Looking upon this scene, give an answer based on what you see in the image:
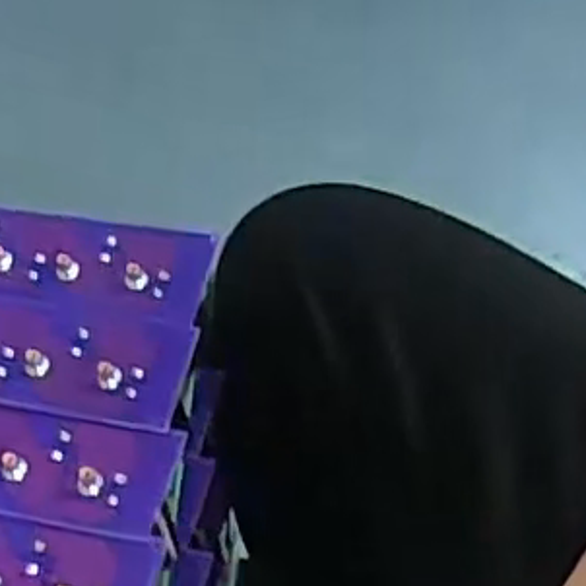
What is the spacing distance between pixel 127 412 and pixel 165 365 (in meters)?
0.027

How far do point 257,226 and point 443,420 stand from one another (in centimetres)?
15.1

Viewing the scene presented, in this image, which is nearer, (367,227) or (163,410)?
(163,410)

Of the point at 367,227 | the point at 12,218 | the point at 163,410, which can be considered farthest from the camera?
the point at 367,227

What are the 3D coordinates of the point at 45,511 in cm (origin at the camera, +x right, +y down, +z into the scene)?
(-10.3, 9.1, 46.5)

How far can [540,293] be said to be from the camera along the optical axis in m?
0.596

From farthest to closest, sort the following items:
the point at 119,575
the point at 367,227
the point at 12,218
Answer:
the point at 367,227 → the point at 12,218 → the point at 119,575

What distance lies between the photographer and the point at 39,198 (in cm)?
260.3

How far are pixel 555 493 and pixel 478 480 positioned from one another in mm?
41

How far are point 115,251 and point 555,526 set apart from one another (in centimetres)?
27.2

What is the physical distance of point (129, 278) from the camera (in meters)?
0.527

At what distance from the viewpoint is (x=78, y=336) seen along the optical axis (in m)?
0.511

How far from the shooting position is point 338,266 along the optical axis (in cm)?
59.4

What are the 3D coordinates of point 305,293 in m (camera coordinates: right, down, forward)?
(0.006, 0.001, 0.587)

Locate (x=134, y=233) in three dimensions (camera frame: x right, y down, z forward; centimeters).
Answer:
(-7.7, -2.9, 55.1)

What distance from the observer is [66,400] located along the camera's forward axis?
495 mm

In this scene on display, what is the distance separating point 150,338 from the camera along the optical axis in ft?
1.663

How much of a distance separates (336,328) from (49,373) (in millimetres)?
152

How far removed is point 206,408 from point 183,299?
8.6 cm

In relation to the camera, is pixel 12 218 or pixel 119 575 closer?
pixel 119 575

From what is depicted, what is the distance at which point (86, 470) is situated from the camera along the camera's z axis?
1.536 feet

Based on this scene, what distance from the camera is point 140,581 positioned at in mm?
445

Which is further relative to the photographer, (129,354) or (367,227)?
(367,227)
